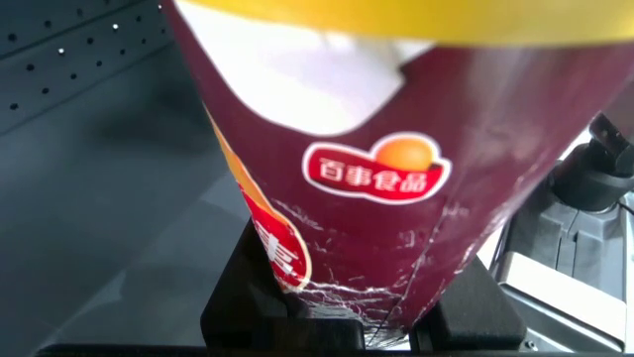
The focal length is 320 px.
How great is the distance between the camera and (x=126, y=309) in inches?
8.53

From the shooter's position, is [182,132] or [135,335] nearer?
[135,335]

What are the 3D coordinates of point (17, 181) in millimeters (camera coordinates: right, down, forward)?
(-223, -2, 242)

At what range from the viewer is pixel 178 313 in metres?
0.223

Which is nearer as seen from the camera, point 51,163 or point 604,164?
point 51,163

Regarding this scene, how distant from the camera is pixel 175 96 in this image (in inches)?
12.68

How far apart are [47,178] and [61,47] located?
0.345ft

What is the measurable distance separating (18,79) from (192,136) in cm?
12.9

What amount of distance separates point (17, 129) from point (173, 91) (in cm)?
12.6

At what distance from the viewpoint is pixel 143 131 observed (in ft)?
0.956

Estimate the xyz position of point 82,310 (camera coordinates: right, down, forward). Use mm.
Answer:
(-151, 81, 210)

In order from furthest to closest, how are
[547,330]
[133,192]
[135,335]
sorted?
[547,330] > [133,192] > [135,335]

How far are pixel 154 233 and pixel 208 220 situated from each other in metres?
0.040

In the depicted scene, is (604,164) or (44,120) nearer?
(44,120)

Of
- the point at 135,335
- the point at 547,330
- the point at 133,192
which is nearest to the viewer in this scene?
the point at 135,335

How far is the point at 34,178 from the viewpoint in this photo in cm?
24.6

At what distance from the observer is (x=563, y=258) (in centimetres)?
40.3

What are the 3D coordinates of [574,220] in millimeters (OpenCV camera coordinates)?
(342, 48, 435)

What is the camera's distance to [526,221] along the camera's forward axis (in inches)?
16.89

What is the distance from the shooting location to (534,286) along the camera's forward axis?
0.377 meters

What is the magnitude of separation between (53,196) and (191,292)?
5.01 inches

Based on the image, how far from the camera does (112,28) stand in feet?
0.951

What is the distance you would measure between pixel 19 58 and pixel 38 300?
0.569ft
